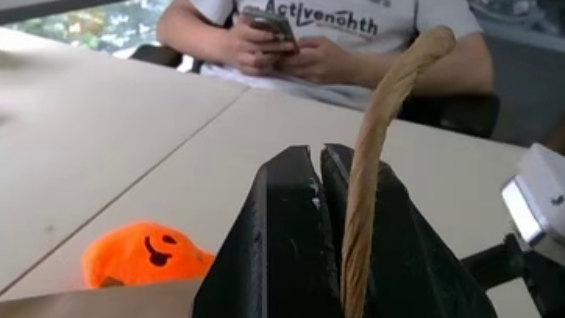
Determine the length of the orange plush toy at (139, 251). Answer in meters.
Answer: Roughly 0.069 m at its longest.
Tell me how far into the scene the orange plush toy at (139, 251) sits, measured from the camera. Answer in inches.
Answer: Its depth is about 13.8 in.
